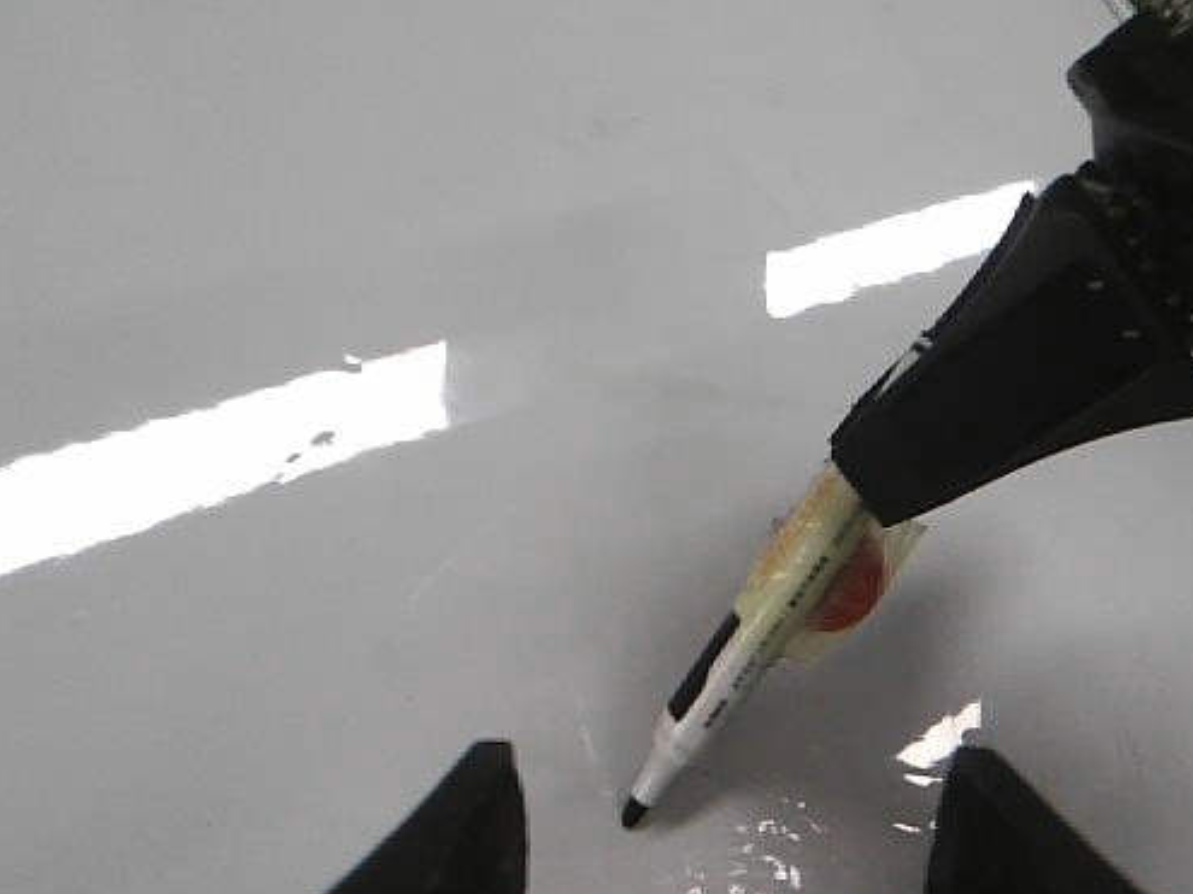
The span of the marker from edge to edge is 1.4 cm.
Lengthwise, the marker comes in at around 9.8 cm.
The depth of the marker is 25.7 cm.
